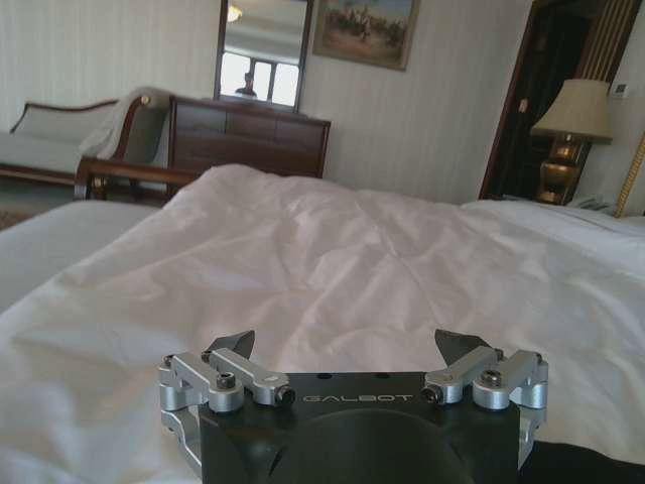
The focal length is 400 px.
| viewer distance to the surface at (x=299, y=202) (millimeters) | 1112 |
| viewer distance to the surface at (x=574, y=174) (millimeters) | 2388 |
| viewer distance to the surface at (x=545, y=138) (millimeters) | 3385 |
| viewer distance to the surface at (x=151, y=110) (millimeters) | 2743 |
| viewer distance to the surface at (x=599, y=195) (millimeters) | 2403 |
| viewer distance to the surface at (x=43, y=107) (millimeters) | 3083 |
